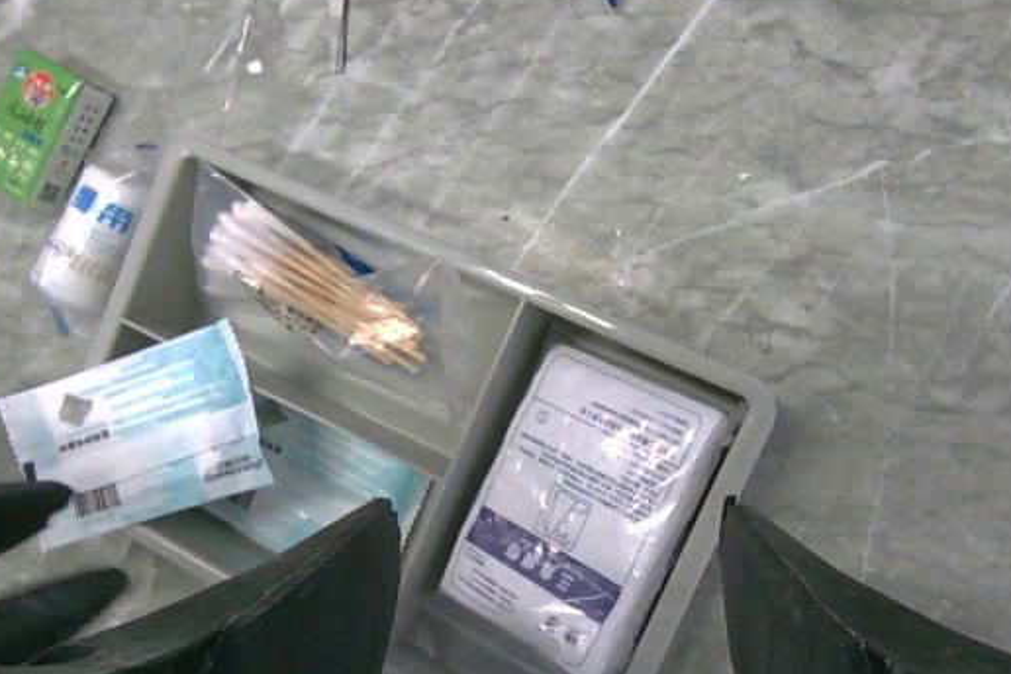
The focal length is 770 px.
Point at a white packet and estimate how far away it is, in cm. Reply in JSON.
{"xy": [590, 486], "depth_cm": 24.7}
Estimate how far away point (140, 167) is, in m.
0.296
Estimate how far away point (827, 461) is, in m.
0.263
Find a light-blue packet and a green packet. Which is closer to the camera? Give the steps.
Light-blue packet: pixel (140, 428), depth ~ 27.7 cm
Green packet: pixel (32, 122), depth ~ 31.2 cm
Depths: 27.7 < 31.2
Answer: light-blue packet
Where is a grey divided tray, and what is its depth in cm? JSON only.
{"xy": [749, 412], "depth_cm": 23.4}
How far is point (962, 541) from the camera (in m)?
0.254
